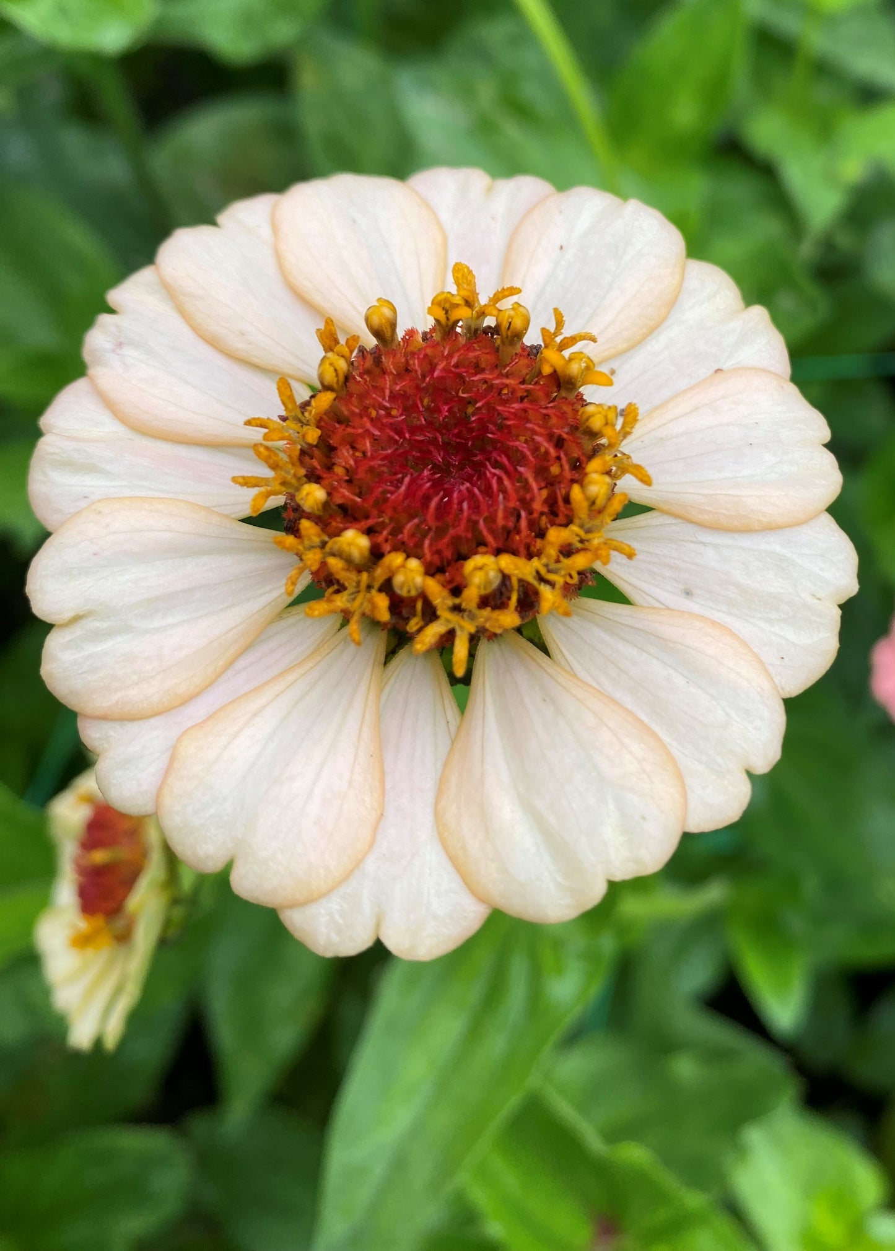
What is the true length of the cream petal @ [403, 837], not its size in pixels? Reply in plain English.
That's around 2.4 cm.
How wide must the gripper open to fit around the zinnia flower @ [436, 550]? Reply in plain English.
6.9 cm
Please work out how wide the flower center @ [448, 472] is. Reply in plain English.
I'd estimate 3.3 cm.
